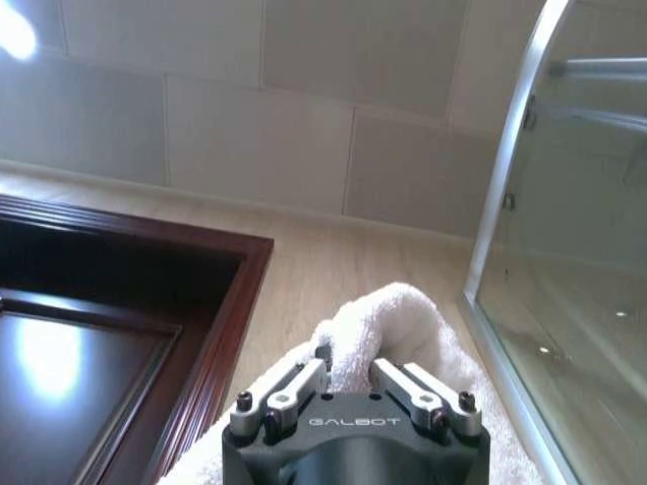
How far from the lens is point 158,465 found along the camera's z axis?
17.07 inches

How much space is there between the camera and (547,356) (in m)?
0.602

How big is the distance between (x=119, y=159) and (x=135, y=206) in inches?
7.17

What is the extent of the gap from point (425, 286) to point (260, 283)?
441 millimetres

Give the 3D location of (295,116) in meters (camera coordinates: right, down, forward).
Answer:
(-0.089, -0.301, 1.053)

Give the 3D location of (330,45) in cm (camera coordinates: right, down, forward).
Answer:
(2.0, -44.4, 99.2)

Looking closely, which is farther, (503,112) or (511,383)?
(503,112)

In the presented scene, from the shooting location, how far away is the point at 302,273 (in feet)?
2.862

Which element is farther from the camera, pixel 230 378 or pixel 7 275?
pixel 7 275

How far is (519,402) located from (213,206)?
0.937 meters

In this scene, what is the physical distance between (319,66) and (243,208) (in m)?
0.425

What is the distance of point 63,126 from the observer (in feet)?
3.571

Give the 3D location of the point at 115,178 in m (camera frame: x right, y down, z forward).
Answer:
(-0.712, -0.165, 1.131)

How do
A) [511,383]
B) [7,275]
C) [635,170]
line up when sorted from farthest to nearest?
1. [7,275]
2. [511,383]
3. [635,170]

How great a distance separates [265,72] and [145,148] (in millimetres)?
447

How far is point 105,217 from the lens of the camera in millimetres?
918

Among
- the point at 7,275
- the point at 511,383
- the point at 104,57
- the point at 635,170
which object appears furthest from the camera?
the point at 104,57

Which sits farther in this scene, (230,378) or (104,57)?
(104,57)

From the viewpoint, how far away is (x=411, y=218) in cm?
113.0

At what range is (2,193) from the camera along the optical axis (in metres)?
0.990

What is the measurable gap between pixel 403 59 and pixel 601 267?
2.242ft

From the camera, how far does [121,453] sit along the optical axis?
569 millimetres

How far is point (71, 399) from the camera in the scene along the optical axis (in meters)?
0.638
